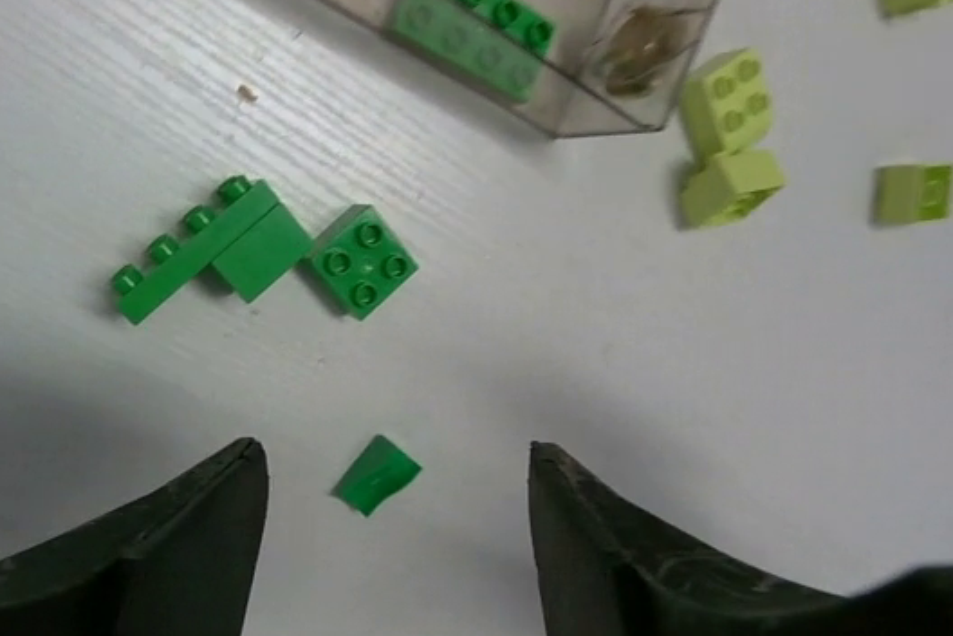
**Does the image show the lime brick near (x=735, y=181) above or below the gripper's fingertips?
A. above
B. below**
A

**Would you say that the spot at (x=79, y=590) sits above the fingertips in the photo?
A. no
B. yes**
A

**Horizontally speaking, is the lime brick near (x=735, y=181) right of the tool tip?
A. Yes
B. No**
A

